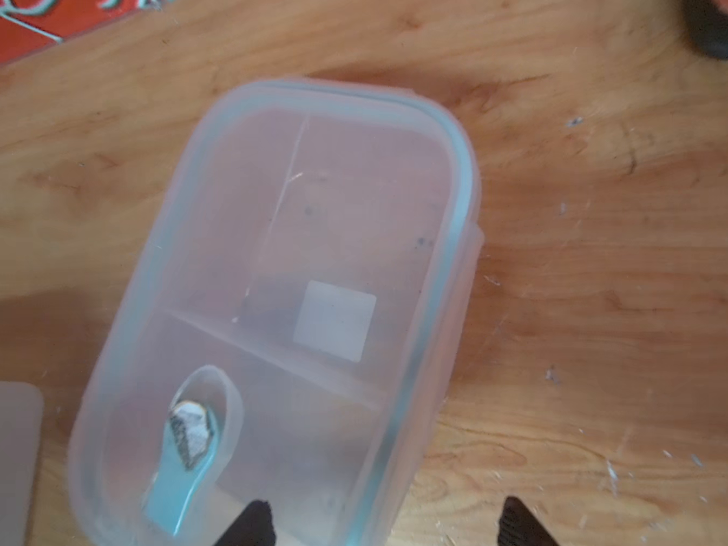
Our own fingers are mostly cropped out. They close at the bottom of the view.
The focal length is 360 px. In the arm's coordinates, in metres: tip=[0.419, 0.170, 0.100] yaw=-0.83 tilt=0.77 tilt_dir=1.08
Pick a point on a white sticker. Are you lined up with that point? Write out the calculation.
White sticker: pixel (335, 321)
Where the gripper would land, going straight down: (443, 472)
Error right in the picture ≈ -0.058 m
Error up in the picture ≈ 0.071 m
Picture right, in the arm's axes = (cos(yaw), sin(yaw)) = (cos(-0.83), sin(-0.83)) = (0.675, -0.738)
Picture up, in the arm's axes = (-sin(yaw), cos(yaw)) = (0.738, 0.675)
Move = error right × picture right + error up × picture up = -0.058 × (0.675, -0.738) + 0.071 × (0.738, 0.675) = (0.013, 0.091) m
New position = tip + move = (0.419, 0.170) + (0.013, 0.091) = (0.432, 0.261) m
Length of the move = √(0.013² + 0.091²) = 0.092 m
Lined up (within 0.02 m)? 0.092 ≥ 0.02, so no
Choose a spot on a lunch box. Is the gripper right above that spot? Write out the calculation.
Lunch box: pixel (293, 277)
Where the gripper would land, going straight down: (443, 472)
Error right in the picture ≈ -0.086 m
Error up in the picture ≈ 0.098 m
Picture right, in the arm's axes = (cos(yaw), sin(yaw)) = (cos(-0.83), sin(-0.83)) = (0.675, -0.738)
Picture up, in the arm's axes = (-sin(yaw), cos(yaw)) = (0.738, 0.675)
Move = error right × picture right + error up × picture up = -0.086 × (0.675, -0.738) + 0.098 × (0.738, 0.675) = (0.014, 0.130) m
New position = tip + move = (0.419, 0.170) + (0.014, 0.130) = (0.433, 0.300) m
Length of the move = √(0.014² + 0.130²) = 0.131 m
Lined up (within 0.02 m)? 0.131 ≥ 0.02, so no
